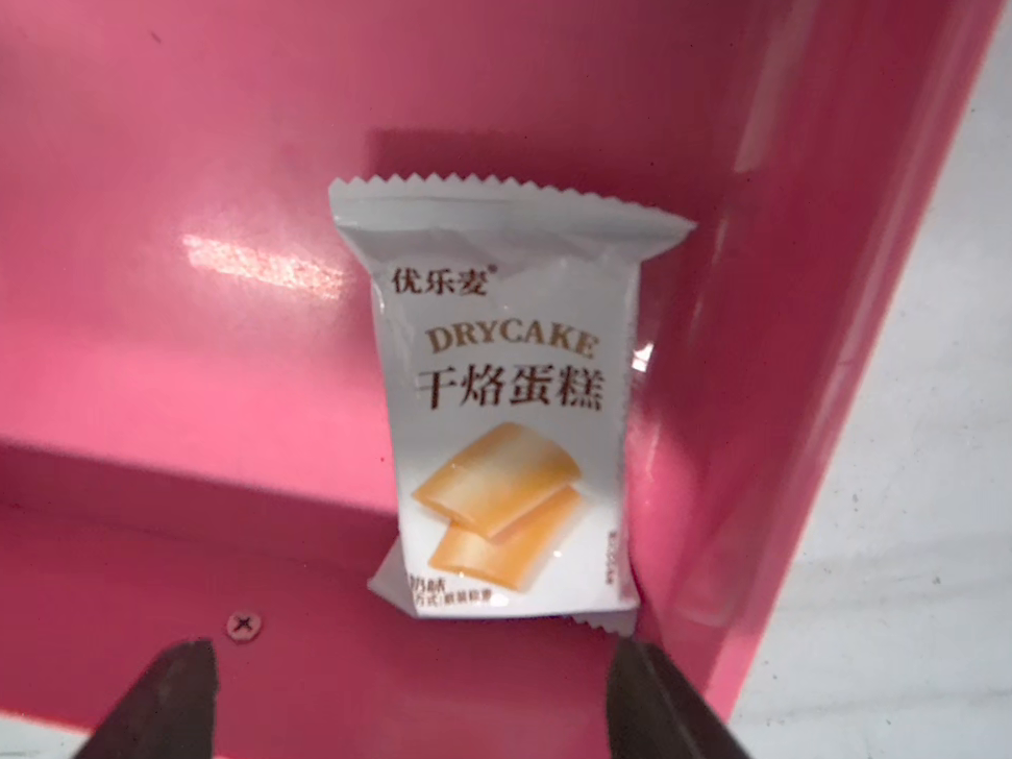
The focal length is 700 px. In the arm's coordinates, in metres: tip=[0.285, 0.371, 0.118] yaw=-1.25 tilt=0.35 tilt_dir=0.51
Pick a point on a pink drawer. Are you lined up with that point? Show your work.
Pink drawer: at (262, 253)
Where the gripper would land: (438, 532)
Error right in the image ≈ -0.038 m
Error up in the image ≈ 0.050 m
Image right, in the arm's axes = (cos(yaw), sin(yaw)) = (cos(-1.25), sin(-1.25)) = (0.315, -0.949)
Image up, in the arm's axes = (-sin(yaw), cos(yaw)) = (0.949, 0.315)
Move = error right × image right + error up × image up = -0.038 × (0.315, -0.949) + 0.050 × (0.949, 0.315) = (0.035, 0.052) m
New position = tip + move = (0.285, 0.371) + (0.035, 0.052) = (0.320, 0.423) m
Distance to move = √(0.035² + 0.052²) = 0.063 m
Lined up (within 0.02 m)? 0.063 ≥ 0.02, so no
